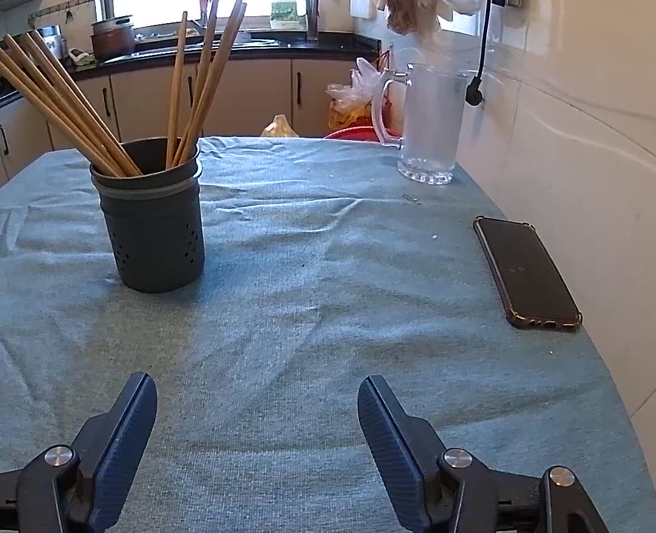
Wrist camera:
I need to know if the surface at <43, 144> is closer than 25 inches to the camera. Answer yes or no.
no
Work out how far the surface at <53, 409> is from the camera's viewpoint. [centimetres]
about 17.8 centimetres
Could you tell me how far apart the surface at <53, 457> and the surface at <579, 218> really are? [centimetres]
about 55.8 centimetres
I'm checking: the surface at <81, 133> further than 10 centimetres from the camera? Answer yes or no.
yes
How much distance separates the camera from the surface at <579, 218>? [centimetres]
about 43.2 centimetres
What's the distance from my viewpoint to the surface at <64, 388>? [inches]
about 7.5 inches
